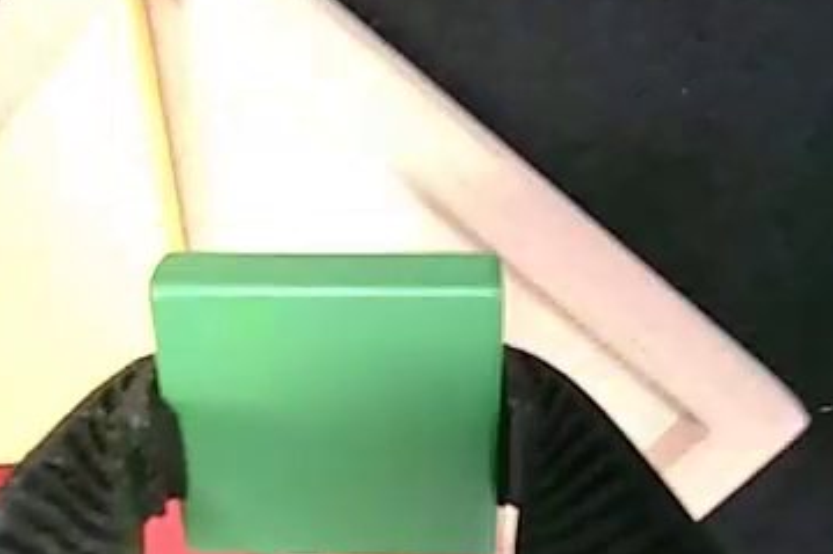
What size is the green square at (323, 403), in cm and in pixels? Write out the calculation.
True span ≈ 3.7 cm
Edges: (167, 403), (496, 405)
Span in pixels = √((496 − 167)² + (405 − 403)²) = 329 px
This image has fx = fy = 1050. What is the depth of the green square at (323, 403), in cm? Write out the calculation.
Distance = focal length × true span / span in pixels = 1050 × 3.7 / 329 = 11.8 cm
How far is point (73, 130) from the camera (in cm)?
14.4
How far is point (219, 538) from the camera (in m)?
0.127
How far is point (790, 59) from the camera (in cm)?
14.1
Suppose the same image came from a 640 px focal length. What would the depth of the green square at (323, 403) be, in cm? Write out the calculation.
Distance = focal length × true span / span in pixels = 640 × 3.7 / 329 = 7.2 cm
